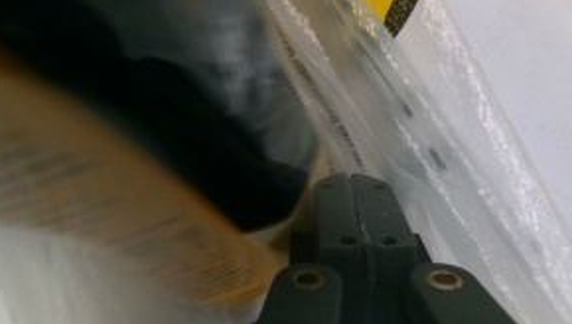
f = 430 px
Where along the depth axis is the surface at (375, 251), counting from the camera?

76 millimetres

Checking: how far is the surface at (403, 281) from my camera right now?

75 millimetres

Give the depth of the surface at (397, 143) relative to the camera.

118 millimetres

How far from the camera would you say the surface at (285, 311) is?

61 millimetres

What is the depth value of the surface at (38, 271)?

108 millimetres

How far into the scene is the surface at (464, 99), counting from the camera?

118 millimetres

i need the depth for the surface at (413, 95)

120 millimetres

